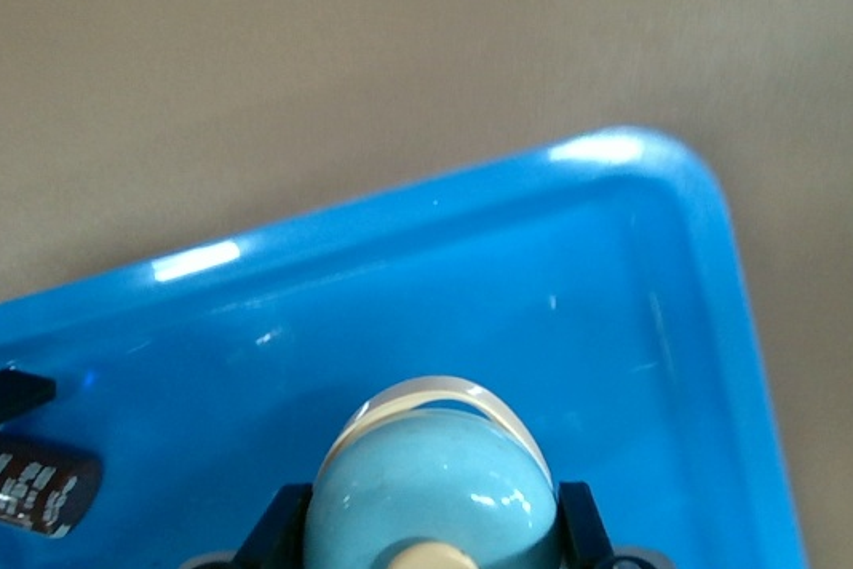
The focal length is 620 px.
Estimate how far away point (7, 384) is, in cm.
23.2
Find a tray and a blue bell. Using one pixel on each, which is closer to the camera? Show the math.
Tray: at (441, 210), depth ≈ 20.1 cm
Blue bell: at (427, 518), depth ≈ 12.3 cm
Depths: 12.3 < 20.1
Closer: blue bell
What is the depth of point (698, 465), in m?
0.241
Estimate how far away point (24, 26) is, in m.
0.229
